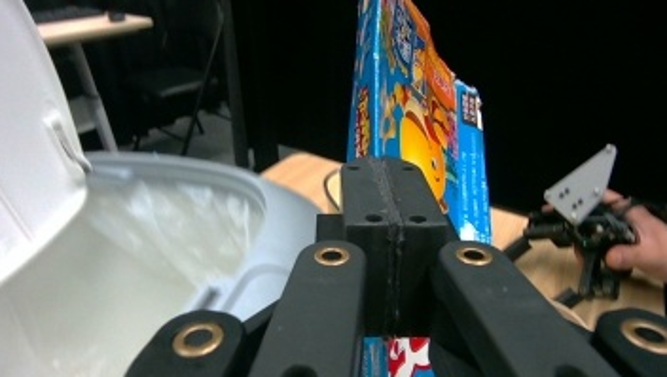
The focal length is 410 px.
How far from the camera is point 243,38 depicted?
4.933 feet

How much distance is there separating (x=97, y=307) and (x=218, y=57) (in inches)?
79.65

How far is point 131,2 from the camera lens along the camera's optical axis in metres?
2.092

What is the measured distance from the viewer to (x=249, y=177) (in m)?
0.213

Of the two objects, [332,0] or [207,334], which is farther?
[332,0]

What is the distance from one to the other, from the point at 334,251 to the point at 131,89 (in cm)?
235.6

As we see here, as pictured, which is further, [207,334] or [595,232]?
[595,232]

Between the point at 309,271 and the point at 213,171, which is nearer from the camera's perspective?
the point at 309,271

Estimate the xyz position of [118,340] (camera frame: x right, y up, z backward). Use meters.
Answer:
(-0.151, -0.107, -0.288)

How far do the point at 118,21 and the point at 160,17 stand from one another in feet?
2.117

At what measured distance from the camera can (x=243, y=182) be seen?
0.699ft

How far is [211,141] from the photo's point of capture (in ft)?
7.885

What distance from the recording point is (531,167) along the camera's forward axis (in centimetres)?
98.3

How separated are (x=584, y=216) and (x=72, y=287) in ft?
1.484

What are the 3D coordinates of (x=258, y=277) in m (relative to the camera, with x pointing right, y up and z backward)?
(-0.027, -0.033, -0.150)

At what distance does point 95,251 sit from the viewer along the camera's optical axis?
256mm

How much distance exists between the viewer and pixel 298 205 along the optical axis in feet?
0.631
